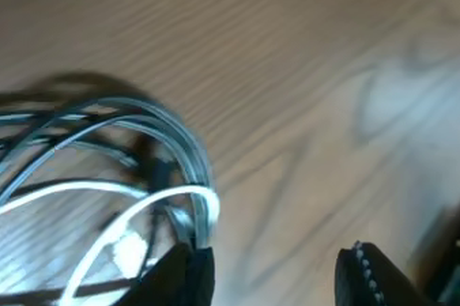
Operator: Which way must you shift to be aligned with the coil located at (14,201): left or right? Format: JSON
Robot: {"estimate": "left"}
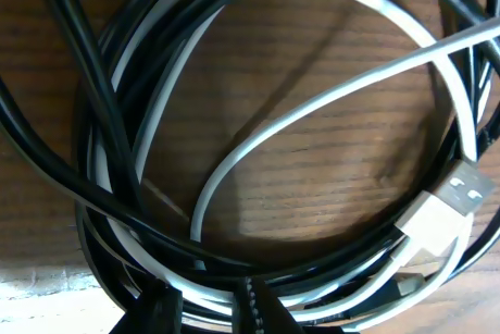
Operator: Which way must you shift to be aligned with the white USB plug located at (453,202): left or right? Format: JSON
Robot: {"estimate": "right"}
